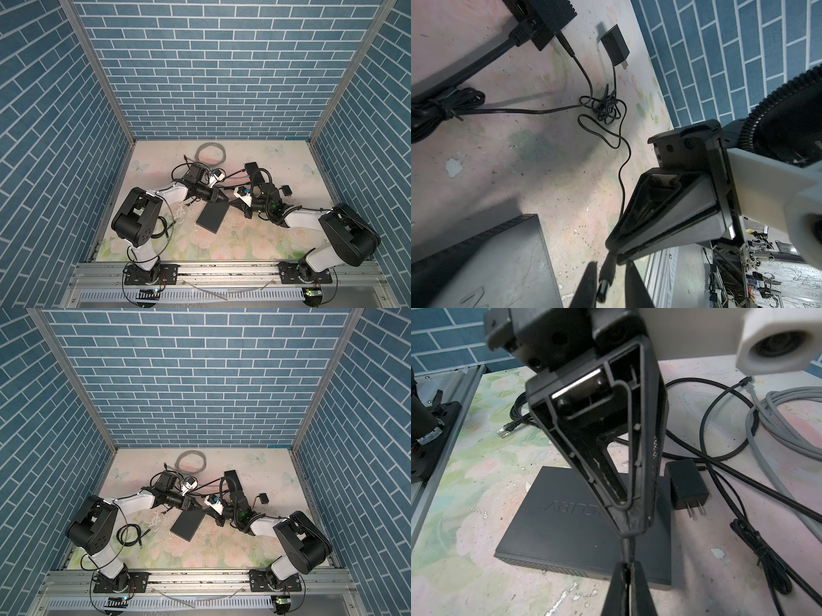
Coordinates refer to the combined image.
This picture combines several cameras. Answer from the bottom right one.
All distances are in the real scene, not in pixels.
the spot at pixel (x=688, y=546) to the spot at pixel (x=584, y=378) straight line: 17 cm
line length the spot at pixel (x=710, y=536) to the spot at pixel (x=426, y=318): 71 cm
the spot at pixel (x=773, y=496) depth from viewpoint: 18 cm
